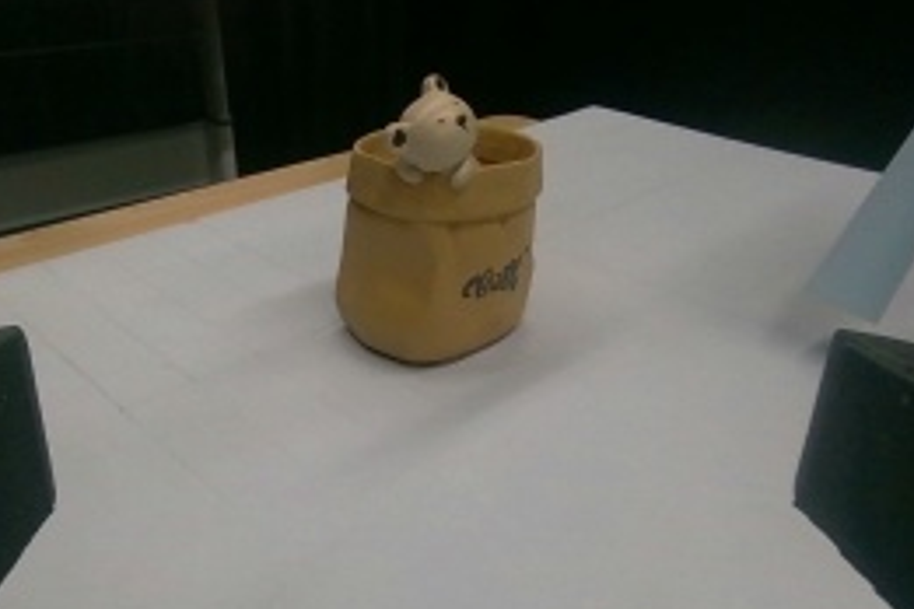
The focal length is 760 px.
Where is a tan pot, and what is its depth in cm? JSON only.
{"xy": [439, 239], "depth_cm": 27.9}
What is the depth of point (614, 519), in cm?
23.4
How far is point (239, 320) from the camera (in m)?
0.341
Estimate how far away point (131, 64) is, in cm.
169.7
